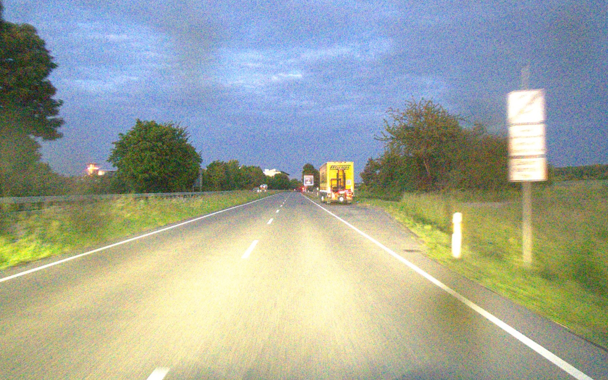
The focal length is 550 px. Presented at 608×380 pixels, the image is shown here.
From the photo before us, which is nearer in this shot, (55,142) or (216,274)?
(216,274)

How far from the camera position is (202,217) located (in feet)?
95.2

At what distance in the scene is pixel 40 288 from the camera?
26.8ft

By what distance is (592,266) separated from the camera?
36.1ft

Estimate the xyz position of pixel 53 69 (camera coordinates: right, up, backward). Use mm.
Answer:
(-16626, 7619, -36879)

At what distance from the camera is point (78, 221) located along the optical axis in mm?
17800

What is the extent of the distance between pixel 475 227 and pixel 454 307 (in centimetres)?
1330

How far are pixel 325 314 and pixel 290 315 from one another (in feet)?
1.41

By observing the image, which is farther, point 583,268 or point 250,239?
point 250,239

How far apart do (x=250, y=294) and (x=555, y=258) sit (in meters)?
6.53

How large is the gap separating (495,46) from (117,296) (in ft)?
26.3

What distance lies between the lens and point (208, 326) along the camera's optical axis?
6305 mm

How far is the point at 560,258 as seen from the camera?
1107 cm

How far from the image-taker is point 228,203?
1835 inches

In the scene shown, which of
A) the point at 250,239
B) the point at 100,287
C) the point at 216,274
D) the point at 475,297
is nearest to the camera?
the point at 475,297

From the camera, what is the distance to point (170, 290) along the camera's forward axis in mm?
8372

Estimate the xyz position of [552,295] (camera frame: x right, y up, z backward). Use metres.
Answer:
(3.61, -1.47, -8.00)

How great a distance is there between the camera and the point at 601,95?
10.3m

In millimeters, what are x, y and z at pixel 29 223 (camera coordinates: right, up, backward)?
(-6728, -774, -13623)

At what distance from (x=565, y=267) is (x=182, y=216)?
1897 cm

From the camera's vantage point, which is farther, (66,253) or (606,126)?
(66,253)

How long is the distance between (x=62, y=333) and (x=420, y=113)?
52998mm

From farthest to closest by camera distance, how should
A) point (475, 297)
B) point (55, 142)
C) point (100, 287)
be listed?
point (55, 142) > point (100, 287) > point (475, 297)
